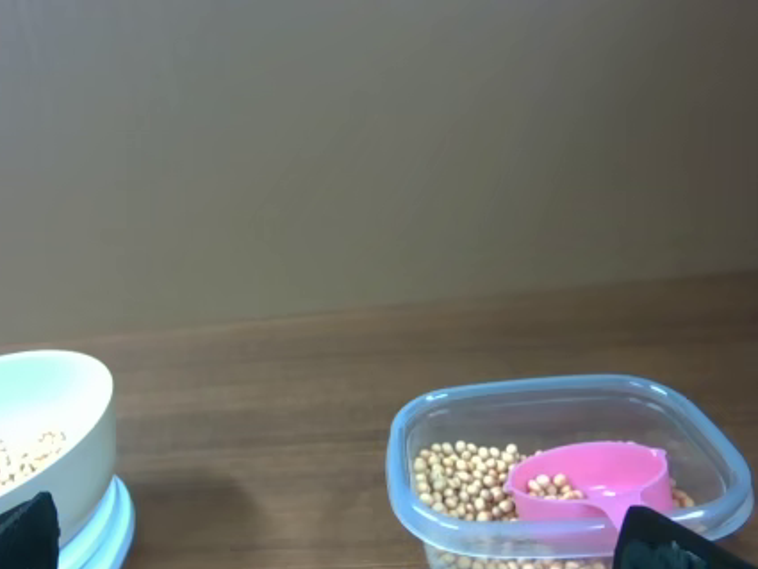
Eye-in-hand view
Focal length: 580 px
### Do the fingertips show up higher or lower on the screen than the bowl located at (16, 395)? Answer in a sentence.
The fingertips are lower in the picture.

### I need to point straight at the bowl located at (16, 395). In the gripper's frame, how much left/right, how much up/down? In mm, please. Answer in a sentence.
The sideways and vertical offset from the gripper's axis to the bowl located at (16, 395) is 216 mm to the left and 134 mm down.

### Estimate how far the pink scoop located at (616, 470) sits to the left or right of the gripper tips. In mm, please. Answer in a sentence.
Laterally, the pink scoop located at (616, 470) lies away from the gripper tips by 144 mm to the right.

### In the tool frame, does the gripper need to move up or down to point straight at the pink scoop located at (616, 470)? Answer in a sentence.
For pointing at the pink scoop located at (616, 470), the required vertical shift in the tool frame is down.

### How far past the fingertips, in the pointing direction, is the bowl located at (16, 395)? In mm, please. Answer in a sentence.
Along the gripper's pointing direction, the bowl located at (16, 395) lies ahead of the fingertips by 254 mm.

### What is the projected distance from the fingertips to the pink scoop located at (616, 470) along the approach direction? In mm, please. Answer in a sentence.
Moving straight along its axis, the tool tip reaches the level of the pink scoop located at (616, 470) after 171 mm.

